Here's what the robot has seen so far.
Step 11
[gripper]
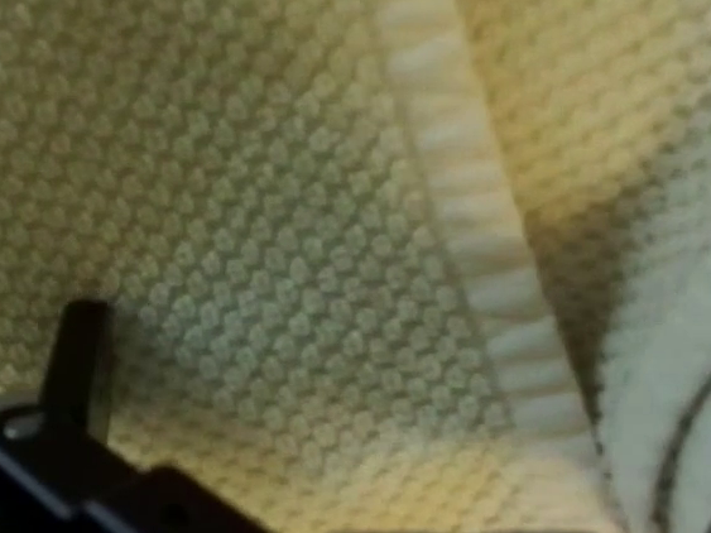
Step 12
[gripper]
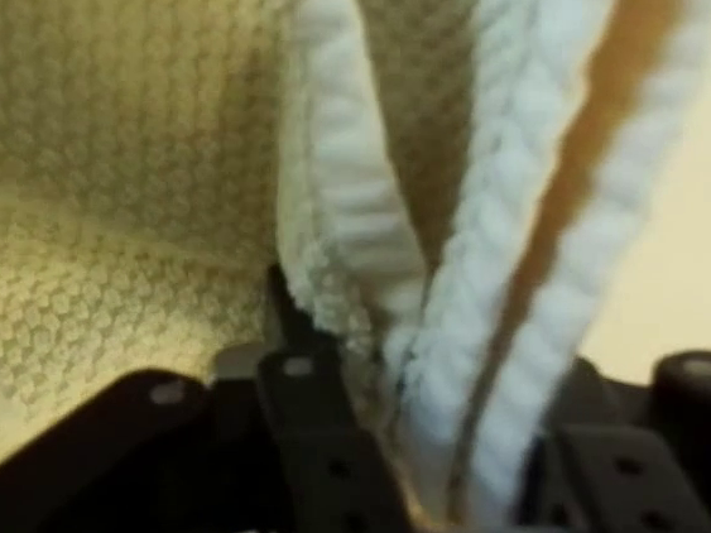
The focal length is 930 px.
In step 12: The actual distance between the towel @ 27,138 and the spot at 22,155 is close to 4 mm.
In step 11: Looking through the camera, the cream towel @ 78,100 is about 131 mm away.
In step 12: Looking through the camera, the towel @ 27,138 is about 152 mm away.
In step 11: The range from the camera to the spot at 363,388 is 151 mm.
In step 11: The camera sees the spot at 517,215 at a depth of 139 mm.
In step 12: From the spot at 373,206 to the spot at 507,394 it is 33 mm.
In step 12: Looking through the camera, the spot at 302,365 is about 130 mm away.
